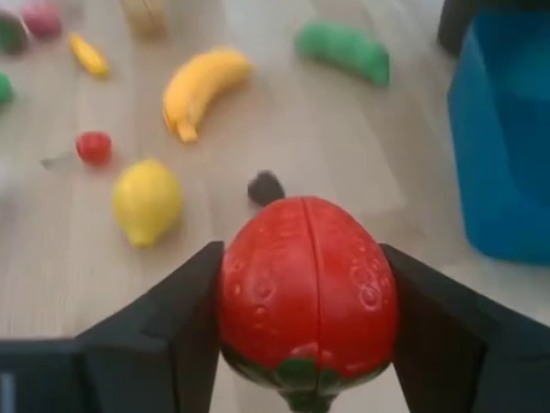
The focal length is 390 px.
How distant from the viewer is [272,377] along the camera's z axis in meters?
0.08

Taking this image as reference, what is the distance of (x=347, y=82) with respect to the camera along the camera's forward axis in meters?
0.36

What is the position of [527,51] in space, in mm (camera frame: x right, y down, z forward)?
(206, -127, 320)

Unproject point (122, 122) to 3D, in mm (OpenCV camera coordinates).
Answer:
(-126, -69, 316)

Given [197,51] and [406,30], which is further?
[406,30]

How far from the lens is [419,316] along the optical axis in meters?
0.08

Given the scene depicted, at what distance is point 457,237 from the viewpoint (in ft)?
0.90

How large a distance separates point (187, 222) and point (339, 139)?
14.0cm

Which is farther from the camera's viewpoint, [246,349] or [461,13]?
[461,13]

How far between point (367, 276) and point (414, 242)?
0.20 m

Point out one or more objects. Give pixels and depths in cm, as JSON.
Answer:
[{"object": "red strawberry", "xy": [306, 293], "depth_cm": 8.0}]

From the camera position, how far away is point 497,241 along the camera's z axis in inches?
9.56

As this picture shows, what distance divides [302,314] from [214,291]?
18 millimetres

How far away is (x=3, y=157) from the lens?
0.957 ft

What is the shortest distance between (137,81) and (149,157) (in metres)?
0.09

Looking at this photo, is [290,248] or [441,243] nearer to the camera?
[290,248]

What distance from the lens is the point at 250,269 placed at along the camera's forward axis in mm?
86

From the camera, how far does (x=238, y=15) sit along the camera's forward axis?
403 mm
